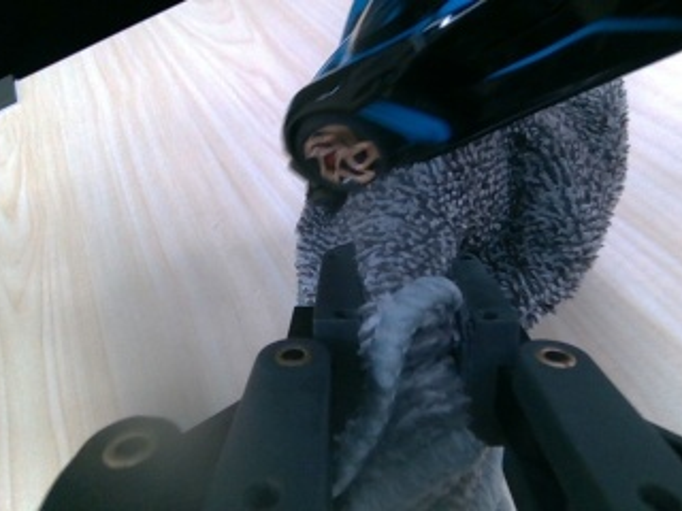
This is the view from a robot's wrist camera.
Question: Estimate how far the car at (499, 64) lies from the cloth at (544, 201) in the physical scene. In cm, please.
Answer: roughly 3.8 centimeters

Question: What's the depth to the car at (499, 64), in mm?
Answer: roughly 76 millimeters

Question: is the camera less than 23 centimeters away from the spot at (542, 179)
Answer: yes

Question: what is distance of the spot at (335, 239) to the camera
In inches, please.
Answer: roughly 4.0 inches

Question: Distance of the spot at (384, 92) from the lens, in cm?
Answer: roughly 8.6 centimeters

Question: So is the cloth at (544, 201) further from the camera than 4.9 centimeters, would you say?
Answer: yes

